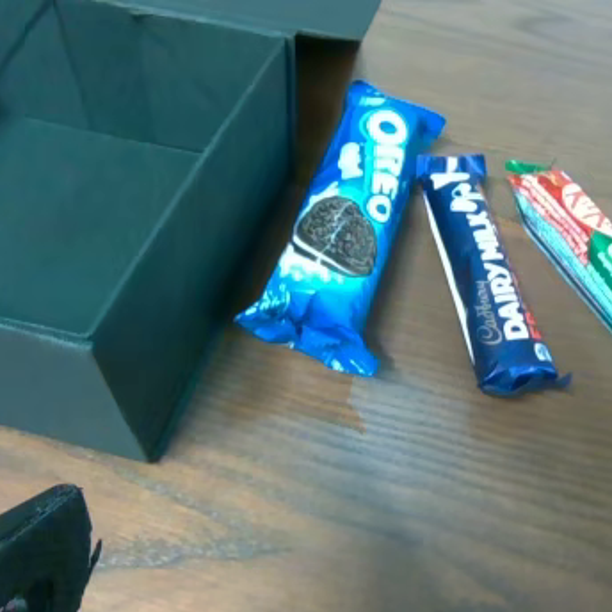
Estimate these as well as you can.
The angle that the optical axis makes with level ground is 51°.
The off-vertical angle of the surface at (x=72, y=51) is 1°.
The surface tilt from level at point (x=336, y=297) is 25°.
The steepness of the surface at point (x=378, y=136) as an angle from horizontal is 6°.
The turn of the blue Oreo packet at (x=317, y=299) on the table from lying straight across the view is 72°.
